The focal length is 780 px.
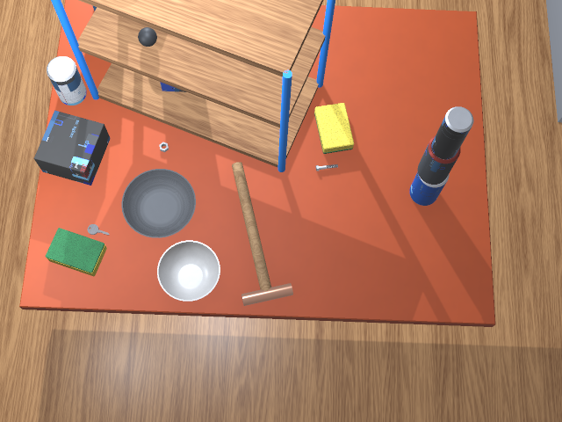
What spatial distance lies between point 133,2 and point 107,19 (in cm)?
25.1

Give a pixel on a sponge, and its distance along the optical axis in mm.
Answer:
(334, 127), 1826 mm

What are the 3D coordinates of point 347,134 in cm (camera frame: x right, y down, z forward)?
(15.4, -17.7, 182.0)

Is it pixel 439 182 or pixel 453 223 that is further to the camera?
pixel 453 223

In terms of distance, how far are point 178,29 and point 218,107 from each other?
428 millimetres

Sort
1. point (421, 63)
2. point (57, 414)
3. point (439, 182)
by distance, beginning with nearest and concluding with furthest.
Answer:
point (439, 182) < point (421, 63) < point (57, 414)

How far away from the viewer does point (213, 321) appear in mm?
2384

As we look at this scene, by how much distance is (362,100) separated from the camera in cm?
188.5

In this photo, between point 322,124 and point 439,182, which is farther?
point 322,124

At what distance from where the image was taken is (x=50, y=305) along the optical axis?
1.699m

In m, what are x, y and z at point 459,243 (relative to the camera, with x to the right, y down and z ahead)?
(0.404, 0.074, 1.768)

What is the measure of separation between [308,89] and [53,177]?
63.2cm

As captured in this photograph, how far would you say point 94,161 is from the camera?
176.7 cm

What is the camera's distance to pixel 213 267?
171.3cm

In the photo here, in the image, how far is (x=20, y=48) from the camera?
2688mm

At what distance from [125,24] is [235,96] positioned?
0.295 m

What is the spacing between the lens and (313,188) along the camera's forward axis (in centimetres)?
180.5

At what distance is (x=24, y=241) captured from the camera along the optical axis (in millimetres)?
2456

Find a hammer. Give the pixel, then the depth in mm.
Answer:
(255, 246), 1728 mm
